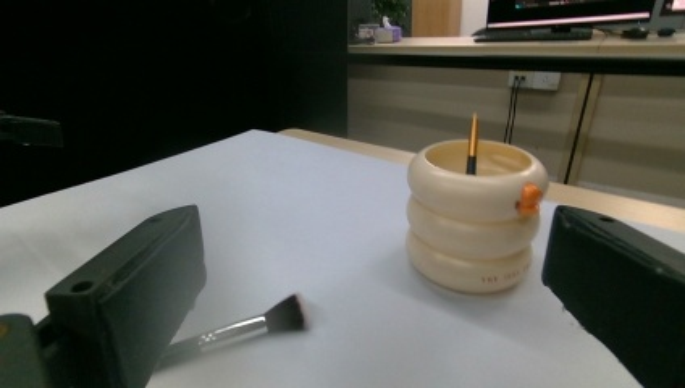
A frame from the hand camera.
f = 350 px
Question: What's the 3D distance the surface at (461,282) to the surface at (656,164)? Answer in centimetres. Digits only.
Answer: 137.8

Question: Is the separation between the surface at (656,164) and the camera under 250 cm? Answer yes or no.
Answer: Yes

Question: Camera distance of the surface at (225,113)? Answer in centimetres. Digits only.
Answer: 132.9

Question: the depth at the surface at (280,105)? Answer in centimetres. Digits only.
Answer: 152.3

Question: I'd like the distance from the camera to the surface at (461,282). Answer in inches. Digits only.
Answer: 10.5

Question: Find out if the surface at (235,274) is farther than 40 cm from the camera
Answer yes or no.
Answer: No

